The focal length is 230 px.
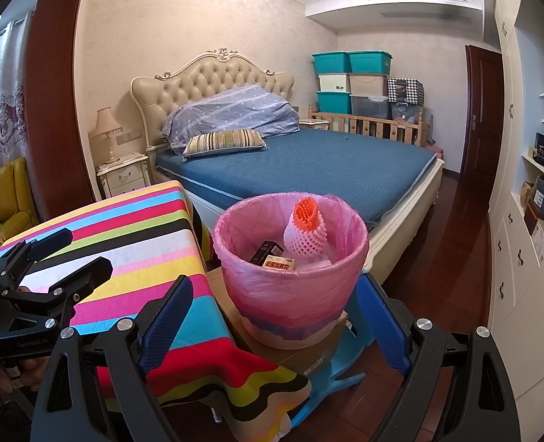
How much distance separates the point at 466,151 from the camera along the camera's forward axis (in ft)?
7.509

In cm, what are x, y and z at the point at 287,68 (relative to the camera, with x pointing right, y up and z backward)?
(20.4, 211.4, -263.6)

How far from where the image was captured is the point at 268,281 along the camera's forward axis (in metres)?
0.250

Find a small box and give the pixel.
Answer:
[280, 264]

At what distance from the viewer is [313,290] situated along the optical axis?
253 millimetres

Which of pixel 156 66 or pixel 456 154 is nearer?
pixel 156 66

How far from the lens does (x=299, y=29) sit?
8.272 ft

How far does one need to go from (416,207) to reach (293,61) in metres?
2.835

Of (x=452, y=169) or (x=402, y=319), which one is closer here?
(x=402, y=319)

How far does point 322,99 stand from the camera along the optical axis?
306.5cm

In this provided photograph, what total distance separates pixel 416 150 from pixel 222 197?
4.800 feet

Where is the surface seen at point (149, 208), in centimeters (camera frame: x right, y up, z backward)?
(-28.3, 2.7, -47.0)

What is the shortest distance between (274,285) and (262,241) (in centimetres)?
19.9

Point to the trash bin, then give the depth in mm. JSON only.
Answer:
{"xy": [293, 291], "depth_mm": 248}

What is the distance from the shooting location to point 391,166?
41.92 inches

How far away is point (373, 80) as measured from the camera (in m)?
2.350

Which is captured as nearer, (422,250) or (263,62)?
(422,250)

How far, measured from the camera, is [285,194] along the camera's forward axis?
42.8cm

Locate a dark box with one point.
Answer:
(267, 251)

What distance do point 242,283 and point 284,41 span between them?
3.385 m
